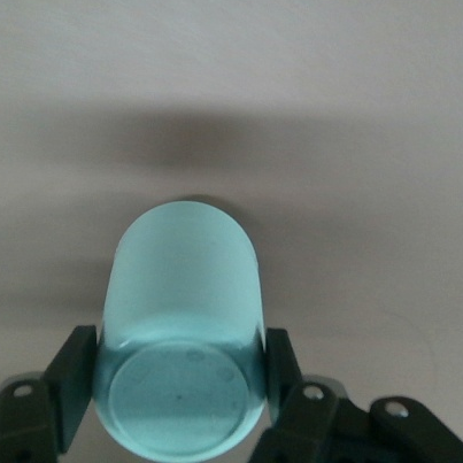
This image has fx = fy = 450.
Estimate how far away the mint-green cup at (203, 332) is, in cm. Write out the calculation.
True size ≈ 5.4 cm
Edges: (102, 332), (263, 332)
Apparent size = 263 - 102 = 161 px
Depth = focal length * true size / apparent size = 450 * 5.4 / 161 = 15.1 cm
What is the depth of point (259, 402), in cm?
14.2
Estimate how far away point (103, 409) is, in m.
0.140
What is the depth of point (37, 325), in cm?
25.5
